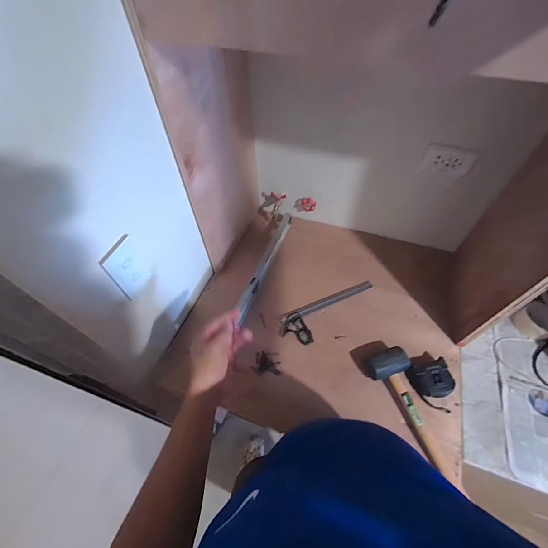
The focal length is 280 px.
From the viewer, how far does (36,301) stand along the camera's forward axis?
37.5cm

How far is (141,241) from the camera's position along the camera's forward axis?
0.544 meters

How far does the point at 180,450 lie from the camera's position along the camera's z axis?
16.08 inches

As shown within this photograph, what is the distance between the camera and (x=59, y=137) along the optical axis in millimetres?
425

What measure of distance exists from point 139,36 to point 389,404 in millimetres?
840

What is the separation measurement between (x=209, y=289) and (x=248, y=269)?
15.4 cm

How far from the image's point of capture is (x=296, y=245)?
3.193ft

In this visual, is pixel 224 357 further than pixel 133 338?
No

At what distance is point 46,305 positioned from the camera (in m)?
0.392

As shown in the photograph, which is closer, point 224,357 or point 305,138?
point 224,357

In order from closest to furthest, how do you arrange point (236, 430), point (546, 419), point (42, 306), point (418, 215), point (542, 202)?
point (42, 306)
point (542, 202)
point (546, 419)
point (418, 215)
point (236, 430)

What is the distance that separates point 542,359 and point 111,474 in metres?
1.727

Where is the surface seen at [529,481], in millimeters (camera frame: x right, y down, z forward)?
(526, 427, 576)

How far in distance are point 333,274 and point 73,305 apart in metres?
0.688

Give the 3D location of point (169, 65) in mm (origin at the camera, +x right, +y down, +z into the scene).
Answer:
(-172, -341, 458)

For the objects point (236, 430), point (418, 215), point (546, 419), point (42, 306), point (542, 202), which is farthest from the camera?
point (236, 430)

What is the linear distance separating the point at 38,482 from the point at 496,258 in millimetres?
1727

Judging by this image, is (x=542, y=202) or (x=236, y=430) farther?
(x=236, y=430)

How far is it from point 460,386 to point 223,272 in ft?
2.334

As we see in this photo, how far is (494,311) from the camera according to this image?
1.986 feet

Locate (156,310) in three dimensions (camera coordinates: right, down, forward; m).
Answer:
(-0.273, 0.084, 0.646)

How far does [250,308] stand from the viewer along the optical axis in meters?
0.821

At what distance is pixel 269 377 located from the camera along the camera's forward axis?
2.296 ft
